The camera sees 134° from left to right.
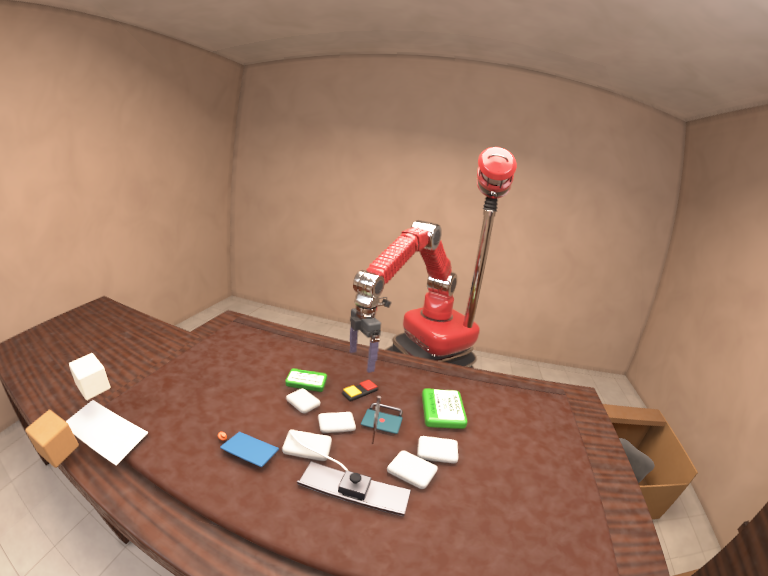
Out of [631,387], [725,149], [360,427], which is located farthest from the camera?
[631,387]

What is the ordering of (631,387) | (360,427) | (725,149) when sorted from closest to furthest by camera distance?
1. (360,427)
2. (725,149)
3. (631,387)

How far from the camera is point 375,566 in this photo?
20.57 inches

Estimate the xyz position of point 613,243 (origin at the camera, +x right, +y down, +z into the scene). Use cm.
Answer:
(210.3, -40.8, 247.9)

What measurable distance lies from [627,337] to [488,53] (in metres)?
2.965

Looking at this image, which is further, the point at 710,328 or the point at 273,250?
the point at 273,250

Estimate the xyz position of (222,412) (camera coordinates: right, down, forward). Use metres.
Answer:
(-0.517, 0.399, 0.911)

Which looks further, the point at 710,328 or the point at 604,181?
the point at 604,181

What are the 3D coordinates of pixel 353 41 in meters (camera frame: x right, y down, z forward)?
(-0.259, -2.093, 2.231)

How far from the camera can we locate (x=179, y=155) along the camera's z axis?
240.0cm

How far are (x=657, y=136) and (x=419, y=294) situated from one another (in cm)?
283.2

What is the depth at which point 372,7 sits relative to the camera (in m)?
1.611

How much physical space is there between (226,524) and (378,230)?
8.831 feet

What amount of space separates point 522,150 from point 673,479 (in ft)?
8.910

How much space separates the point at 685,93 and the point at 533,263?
81.80 inches

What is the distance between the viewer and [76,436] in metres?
0.601

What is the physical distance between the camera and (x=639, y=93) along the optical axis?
1847mm

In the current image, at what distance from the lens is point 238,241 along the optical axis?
3.425 m

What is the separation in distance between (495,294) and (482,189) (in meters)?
1.742

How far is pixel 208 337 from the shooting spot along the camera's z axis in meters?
1.321

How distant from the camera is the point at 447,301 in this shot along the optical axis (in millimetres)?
1602

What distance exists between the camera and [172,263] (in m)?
2.636

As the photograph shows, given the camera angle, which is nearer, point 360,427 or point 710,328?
point 360,427
